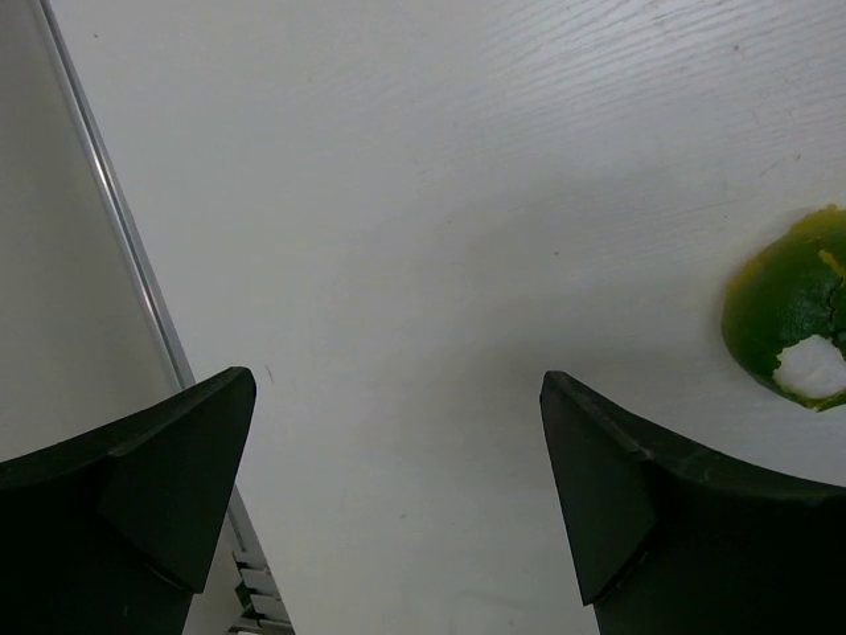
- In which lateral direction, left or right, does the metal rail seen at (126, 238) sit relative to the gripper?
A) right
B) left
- B) left
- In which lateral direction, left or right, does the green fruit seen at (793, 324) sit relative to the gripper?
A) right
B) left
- A) right
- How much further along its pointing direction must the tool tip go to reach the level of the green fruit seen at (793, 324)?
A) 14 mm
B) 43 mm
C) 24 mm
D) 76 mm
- B) 43 mm
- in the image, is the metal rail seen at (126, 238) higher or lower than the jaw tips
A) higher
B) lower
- A) higher
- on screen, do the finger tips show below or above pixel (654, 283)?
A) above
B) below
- B) below
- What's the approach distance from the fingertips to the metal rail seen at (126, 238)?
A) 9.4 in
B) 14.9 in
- A) 9.4 in
